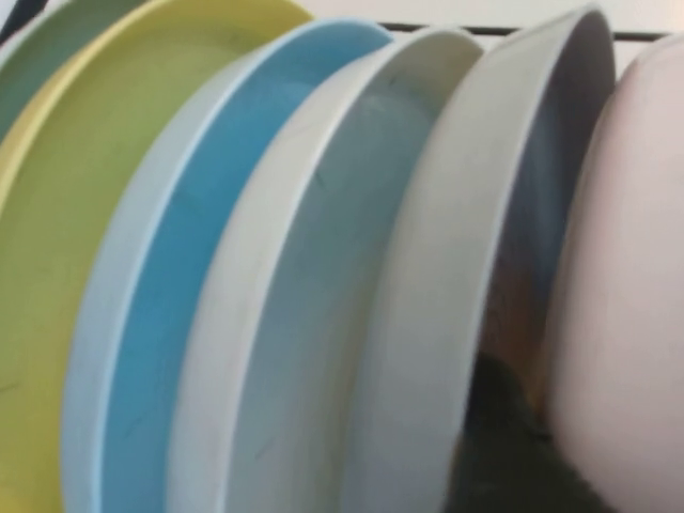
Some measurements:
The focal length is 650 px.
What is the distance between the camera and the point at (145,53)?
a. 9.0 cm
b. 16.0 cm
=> b.
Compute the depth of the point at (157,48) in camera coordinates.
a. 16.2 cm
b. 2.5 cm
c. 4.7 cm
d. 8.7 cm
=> a.
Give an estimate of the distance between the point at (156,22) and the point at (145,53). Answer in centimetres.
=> 0.8 cm
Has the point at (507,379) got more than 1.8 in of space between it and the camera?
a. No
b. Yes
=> b.
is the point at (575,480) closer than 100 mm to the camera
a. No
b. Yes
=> b.
